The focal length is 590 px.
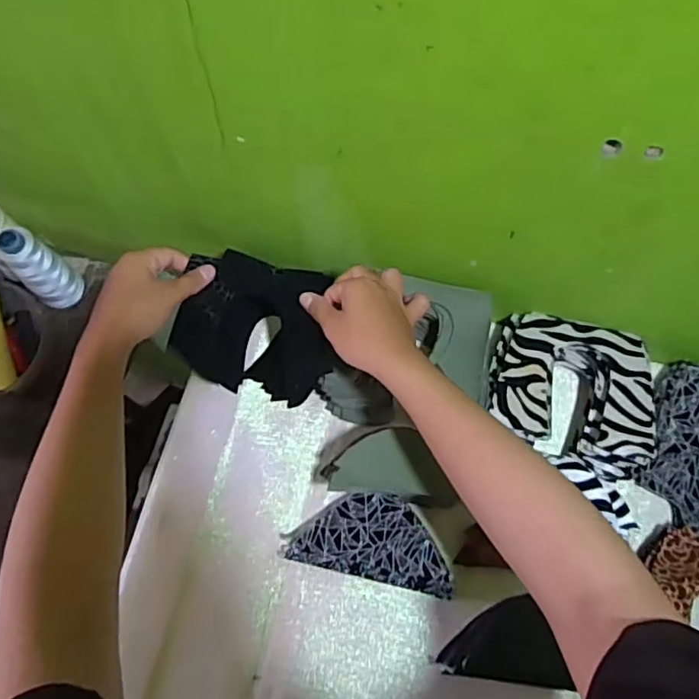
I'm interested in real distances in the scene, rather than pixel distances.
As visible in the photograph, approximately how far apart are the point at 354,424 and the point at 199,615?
0.756 feet

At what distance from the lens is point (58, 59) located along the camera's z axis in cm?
43.8

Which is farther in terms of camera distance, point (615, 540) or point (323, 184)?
point (323, 184)

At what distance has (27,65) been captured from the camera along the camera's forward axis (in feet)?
1.492

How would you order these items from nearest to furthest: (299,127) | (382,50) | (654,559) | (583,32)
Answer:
(583,32) → (382,50) → (299,127) → (654,559)

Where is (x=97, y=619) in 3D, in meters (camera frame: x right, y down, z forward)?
(-0.159, 0.170, 0.369)

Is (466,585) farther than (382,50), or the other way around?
(466,585)

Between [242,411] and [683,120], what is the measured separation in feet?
1.447

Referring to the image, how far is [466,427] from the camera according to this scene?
0.422 metres

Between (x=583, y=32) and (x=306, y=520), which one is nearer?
(x=583, y=32)

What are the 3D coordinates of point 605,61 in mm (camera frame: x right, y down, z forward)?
(138, -155, 315)

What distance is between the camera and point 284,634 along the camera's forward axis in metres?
0.542

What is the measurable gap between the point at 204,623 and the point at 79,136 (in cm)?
45.6

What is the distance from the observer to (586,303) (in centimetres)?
55.8

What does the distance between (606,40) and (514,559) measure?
12.37 inches

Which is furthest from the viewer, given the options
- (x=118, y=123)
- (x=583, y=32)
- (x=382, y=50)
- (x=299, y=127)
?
(x=118, y=123)

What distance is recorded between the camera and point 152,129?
478 millimetres

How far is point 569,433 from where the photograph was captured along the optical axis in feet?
1.946

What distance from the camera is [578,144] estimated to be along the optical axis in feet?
1.212

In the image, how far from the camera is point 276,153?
1.515 feet

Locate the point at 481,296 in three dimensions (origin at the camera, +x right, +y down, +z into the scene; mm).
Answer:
(127, -51, 562)

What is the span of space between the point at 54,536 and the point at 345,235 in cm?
34.5

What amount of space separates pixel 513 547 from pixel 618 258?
24.7 cm
